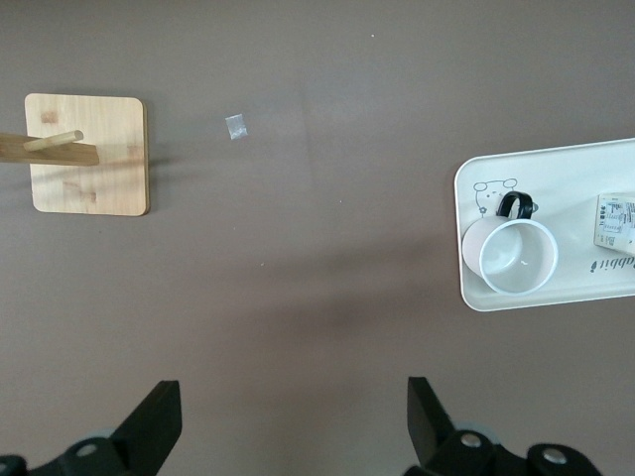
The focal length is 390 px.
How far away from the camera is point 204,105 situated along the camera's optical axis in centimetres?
51.9

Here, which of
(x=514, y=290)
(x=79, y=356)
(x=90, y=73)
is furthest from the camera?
(x=79, y=356)

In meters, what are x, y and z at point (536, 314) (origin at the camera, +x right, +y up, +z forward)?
(0.315, -0.106, 0.558)

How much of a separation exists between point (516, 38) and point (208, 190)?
0.457m

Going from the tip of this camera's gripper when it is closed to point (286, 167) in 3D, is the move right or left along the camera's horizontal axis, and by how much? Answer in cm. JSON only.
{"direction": "left", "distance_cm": 3.7}

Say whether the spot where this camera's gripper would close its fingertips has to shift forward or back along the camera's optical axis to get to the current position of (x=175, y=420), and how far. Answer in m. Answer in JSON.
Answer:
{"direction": "back", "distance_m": 0.019}

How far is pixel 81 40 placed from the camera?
0.508m

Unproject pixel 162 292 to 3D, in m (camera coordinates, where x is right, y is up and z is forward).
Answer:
(-0.233, -0.073, 0.564)

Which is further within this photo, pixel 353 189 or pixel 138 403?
pixel 138 403

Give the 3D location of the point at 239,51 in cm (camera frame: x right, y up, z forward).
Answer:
(-10.7, 25.4, 50.6)

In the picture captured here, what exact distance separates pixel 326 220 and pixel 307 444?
0.354m

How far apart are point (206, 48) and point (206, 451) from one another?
599mm

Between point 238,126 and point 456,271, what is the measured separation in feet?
1.203

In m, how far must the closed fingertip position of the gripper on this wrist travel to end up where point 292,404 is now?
0.465

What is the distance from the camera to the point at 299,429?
0.596 metres

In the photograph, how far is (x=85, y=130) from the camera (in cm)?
51.9

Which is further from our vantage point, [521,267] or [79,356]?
[79,356]

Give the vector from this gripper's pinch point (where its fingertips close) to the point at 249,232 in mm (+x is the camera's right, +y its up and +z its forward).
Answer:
(-90, 76, 382)

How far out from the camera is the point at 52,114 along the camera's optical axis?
517 mm

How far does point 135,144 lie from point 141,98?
0.204ft

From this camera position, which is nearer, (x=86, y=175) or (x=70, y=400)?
(x=86, y=175)

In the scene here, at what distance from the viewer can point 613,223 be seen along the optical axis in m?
0.514

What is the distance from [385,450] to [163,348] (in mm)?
378

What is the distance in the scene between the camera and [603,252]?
1.775ft

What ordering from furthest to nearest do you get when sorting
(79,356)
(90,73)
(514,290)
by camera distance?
1. (79,356)
2. (90,73)
3. (514,290)

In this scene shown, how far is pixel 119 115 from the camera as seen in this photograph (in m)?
0.516

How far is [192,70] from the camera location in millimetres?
512
